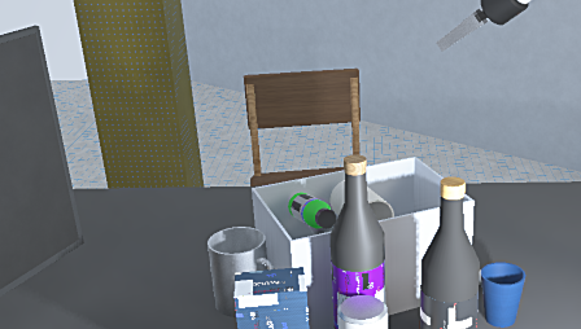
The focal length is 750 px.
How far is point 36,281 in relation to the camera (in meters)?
1.343

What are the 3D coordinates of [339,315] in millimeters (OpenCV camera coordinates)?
(64, 198, 974)

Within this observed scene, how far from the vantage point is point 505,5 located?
4.134 ft

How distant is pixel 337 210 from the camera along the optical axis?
1.227 m

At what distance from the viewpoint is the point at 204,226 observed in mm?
1494

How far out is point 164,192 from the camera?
5.424 feet

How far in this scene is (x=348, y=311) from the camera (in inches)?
38.32

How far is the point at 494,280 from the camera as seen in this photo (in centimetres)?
113.7

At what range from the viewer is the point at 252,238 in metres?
1.231

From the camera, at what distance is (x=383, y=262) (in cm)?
102.7
